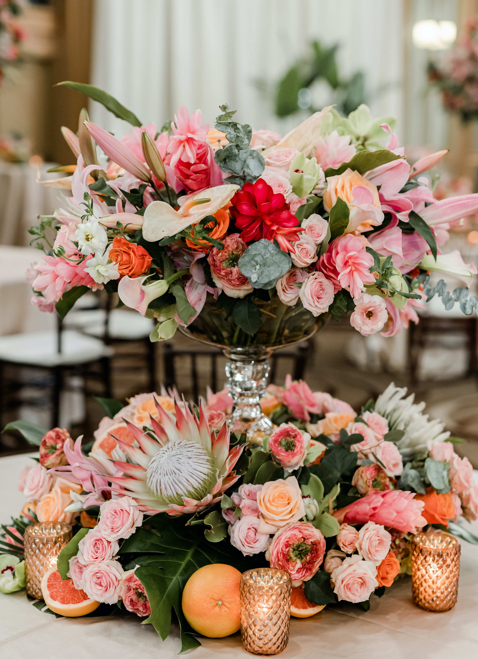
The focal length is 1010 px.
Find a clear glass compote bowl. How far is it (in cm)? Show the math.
Pixel: (252, 353)
Edges: (234, 427), (274, 291)
Apparent size = √((274 − 234)² + (427 − 291)²) = 142 px
Physical size ≈ 22.2 cm
Depth = focal length × physical size ÷ apparent size = 1010 × 22.2 ÷ 142 = 157.9 cm
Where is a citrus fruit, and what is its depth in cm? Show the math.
Pixel: (212, 600)
Edges: (211, 638), (214, 563)
Apparent size = √((214 − 211)² + (638 − 563)²) = 75 px
Physical size ≈ 9.8 cm
Depth = focal length × physical size ÷ apparent size = 1010 × 9.8 ÷ 75 = 132.0 cm
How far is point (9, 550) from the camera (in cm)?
151.6
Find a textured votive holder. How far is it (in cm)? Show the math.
Pixel: (265, 610)
Edges: (264, 654), (266, 567)
Apparent size = √((266 − 264)² + (654 − 567)²) = 87 px
Physical size ≈ 11.1 cm
Depth = focal length × physical size ÷ apparent size = 1010 × 11.1 ÷ 87 = 128.9 cm
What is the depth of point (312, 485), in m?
1.423
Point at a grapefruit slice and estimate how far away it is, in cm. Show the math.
Pixel: (65, 596)
Edges: (42, 578), (89, 613)
Apparent size = √((89 − 42)² + (613 − 578)²) = 59 px
Physical size ≈ 8.0 cm
Depth = focal length × physical size ÷ apparent size = 1010 × 8.0 ÷ 59 = 136.9 cm
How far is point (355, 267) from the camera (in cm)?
134.3
